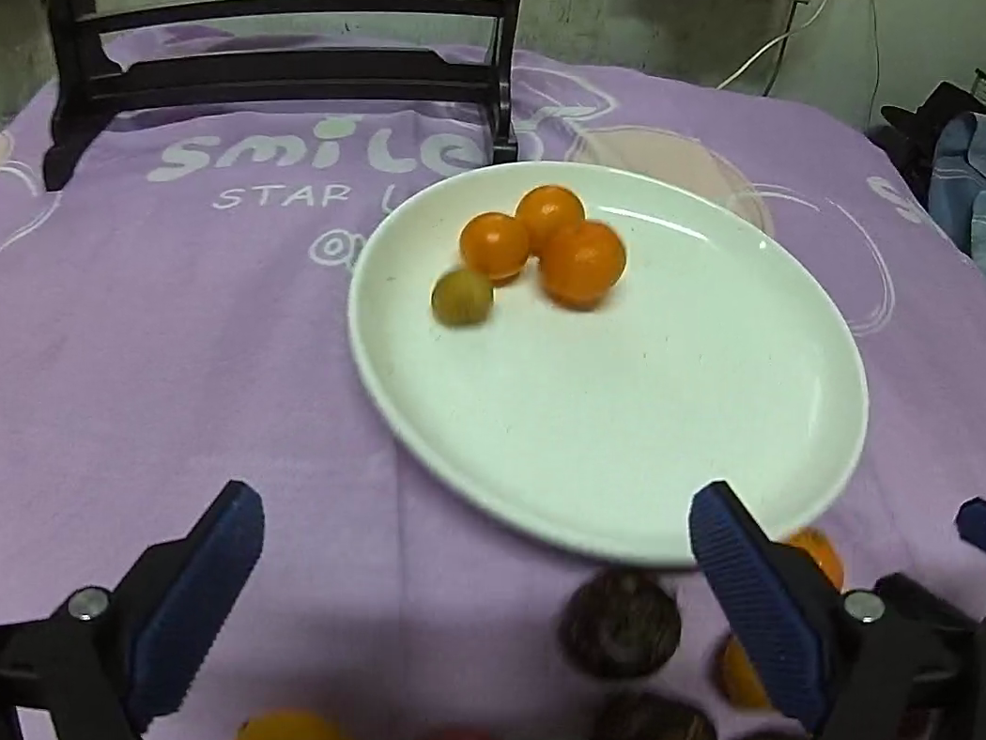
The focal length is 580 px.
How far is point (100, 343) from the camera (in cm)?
24.5
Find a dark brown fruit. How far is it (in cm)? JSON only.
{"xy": [623, 626], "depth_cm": 16.9}
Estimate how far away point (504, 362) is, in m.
0.27
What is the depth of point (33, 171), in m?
0.35
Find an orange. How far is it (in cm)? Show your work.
Location: (492, 245)
Edges: (465, 227), (525, 262)
Apparent size = sqrt((525 - 465)**2 + (262 - 227)**2) = 69 px
True size ~ 3.5 cm
Depth = focal length * true size / apparent size = 580 * 3.5 / 69 = 29.4 cm
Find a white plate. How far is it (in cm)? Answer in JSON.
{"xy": [586, 427], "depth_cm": 24.5}
